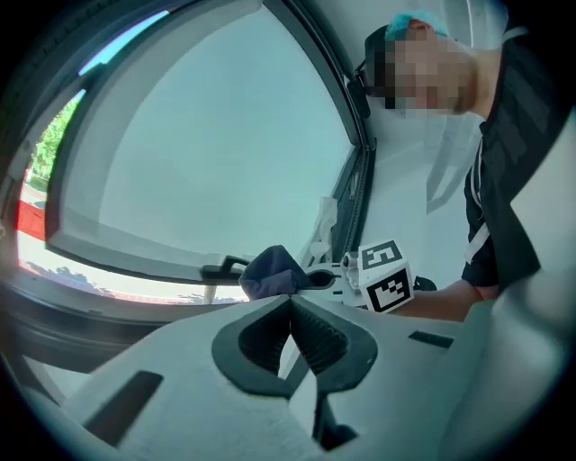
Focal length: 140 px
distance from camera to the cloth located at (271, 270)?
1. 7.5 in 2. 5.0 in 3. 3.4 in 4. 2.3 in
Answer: 1.
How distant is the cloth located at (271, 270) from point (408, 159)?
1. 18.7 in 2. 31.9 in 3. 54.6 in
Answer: 2.
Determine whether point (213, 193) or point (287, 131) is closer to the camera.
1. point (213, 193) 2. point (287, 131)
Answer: 1.
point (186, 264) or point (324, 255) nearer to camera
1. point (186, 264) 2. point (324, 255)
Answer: 1.
